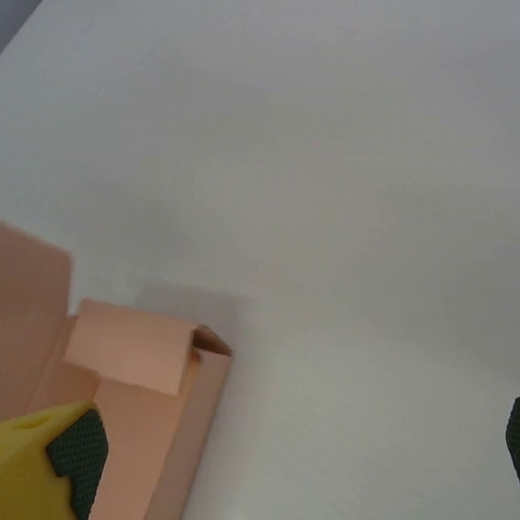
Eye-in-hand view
Q1. Which side of the fingers is the box located at (x=152, y=368) on, and how far over?
A1. 8.5 centimetres left to line up with the box located at (x=152, y=368).

Q2. how far do I still have to push forward to be even with the box located at (x=152, y=368)
A2. 11.4 centimetres forward.

